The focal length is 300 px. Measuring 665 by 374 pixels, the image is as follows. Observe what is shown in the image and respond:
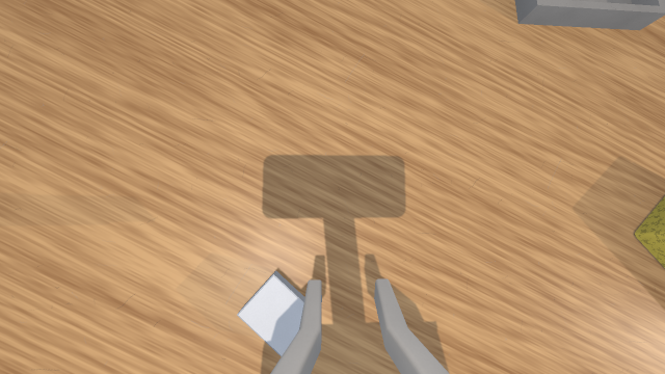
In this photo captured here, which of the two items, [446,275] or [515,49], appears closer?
[446,275]

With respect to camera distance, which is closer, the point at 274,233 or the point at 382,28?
the point at 274,233

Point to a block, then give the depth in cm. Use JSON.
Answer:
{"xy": [274, 313], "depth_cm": 17.9}

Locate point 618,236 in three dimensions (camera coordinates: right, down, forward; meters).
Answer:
(0.228, 0.039, 0.239)

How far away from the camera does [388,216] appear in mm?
220

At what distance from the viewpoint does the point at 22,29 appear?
8.35 inches

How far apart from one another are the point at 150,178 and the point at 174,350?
0.373 feet

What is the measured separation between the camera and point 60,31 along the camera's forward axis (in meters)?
0.215

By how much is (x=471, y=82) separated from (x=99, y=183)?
0.287 metres

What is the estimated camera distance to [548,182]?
0.239 meters

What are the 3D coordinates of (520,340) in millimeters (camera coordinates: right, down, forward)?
(135, 111, 216)

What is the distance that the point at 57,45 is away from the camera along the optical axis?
0.699ft

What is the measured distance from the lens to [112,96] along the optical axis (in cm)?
21.2

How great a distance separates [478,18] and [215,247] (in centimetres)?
28.2

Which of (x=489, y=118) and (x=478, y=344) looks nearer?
(x=478, y=344)

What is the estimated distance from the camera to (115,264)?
195mm

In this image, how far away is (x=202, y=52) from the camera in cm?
22.4
